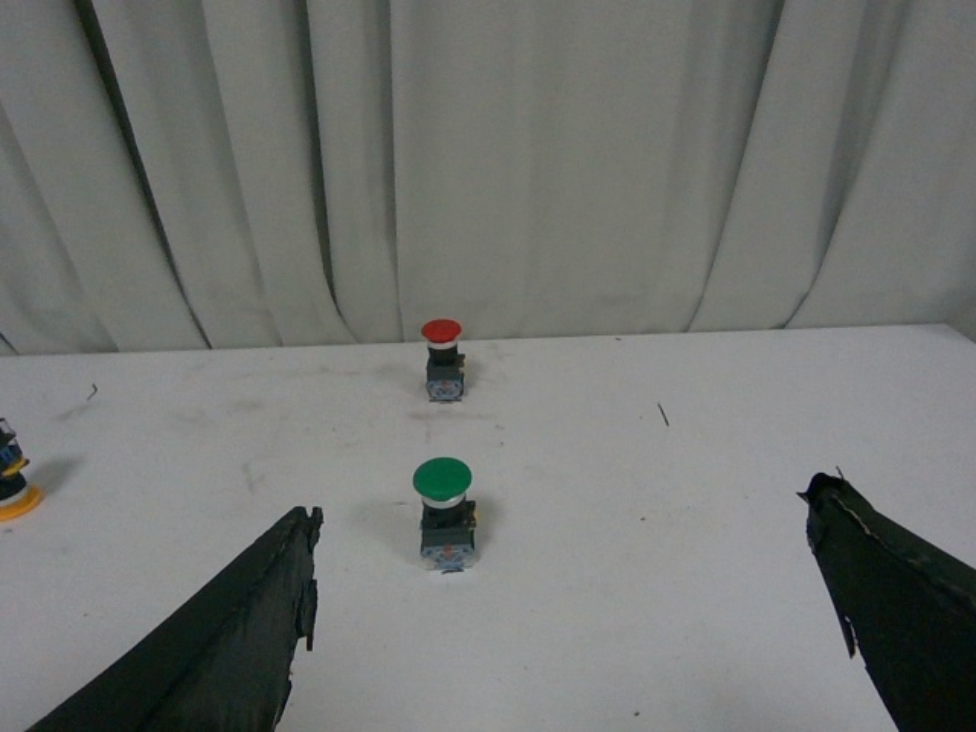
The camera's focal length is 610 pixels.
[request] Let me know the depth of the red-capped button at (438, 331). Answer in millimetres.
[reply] It's 578mm away.
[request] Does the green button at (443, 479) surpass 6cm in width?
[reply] no
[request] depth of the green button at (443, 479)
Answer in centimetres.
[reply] About 39.4cm from the camera.
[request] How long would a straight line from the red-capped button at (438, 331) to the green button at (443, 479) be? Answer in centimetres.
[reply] Around 21.4cm.
